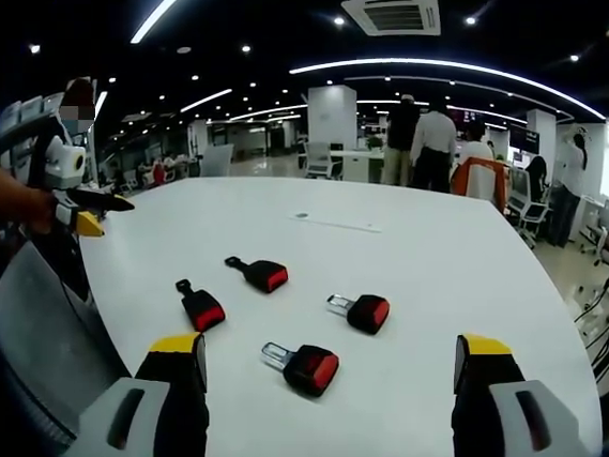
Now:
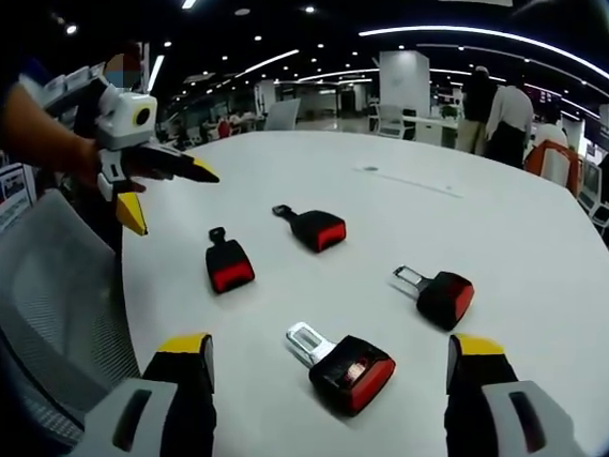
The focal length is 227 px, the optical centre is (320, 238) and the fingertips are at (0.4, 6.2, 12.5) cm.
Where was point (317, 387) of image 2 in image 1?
[289, 381]
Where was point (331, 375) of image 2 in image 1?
[298, 369]
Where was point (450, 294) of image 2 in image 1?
[369, 309]
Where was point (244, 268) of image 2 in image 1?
[217, 310]
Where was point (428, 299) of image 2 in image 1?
[354, 314]
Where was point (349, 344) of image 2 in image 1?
[305, 349]
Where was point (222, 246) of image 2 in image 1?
[192, 296]
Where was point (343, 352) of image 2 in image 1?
[302, 355]
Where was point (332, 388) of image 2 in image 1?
[301, 378]
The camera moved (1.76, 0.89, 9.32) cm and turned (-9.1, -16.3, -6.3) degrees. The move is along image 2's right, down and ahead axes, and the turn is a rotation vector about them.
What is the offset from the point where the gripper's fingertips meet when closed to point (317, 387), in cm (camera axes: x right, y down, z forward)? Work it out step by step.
Same point in image 1: (289, 381)
Lens distortion: large, but it has little effect on this depth
Without the rotation = (289, 381) rotated by (9.1, 16.3, 6.3) degrees = (342, 334)
Parallax in y = 334 - 387 = -53 px
Pixels from centre = 334 - 238 = 96 px
Depth = (focal length * move down - pixels from centre * move ahead) / parallax = (227 * 0.89 - 96 * 9.32) / (-53) = (202.03 - 894.72) / (-53) = -692.69 / (-53) = 13.1 cm
Right of the camera: about -0.2 cm
Down from the camera: about 10.2 cm
Offset = (right, down, depth) - fingertips = (-0.2, 10.2, 13.1) - (0.4, 6.2, 12.5) = (-0.6, 4.0, 0.6) cm
Is that point where the fingertips would close? no
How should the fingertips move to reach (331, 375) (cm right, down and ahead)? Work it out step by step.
Same point in image 1: (298, 369)
Lens distortion: too large to triangulate
Depth by eye: about 13.3 cm
Right of the camera: about 0.7 cm
Down from the camera: about 9.2 cm
Offset = (right, down, depth) - fingertips = (0.7, 9.2, 13.3) - (0.4, 6.2, 12.5) = (0.3, 3.0, 0.8) cm
Is that point where the fingertips would close? no
